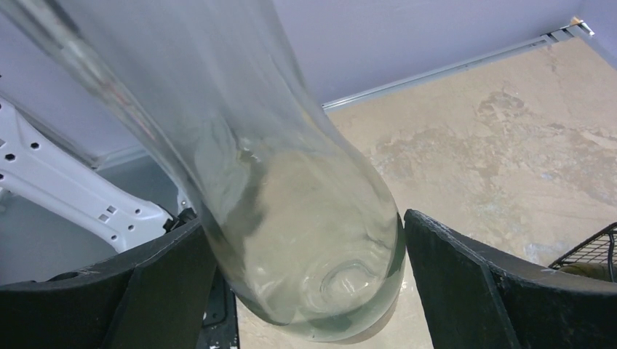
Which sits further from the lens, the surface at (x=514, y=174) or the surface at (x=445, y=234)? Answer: Comparing the surface at (x=445, y=234) with the surface at (x=514, y=174), the object at greater depth is the surface at (x=514, y=174).
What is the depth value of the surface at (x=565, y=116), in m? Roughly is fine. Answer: In camera coordinates, the surface at (x=565, y=116) has a depth of 0.51 m.
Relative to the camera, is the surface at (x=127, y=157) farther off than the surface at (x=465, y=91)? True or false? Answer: True
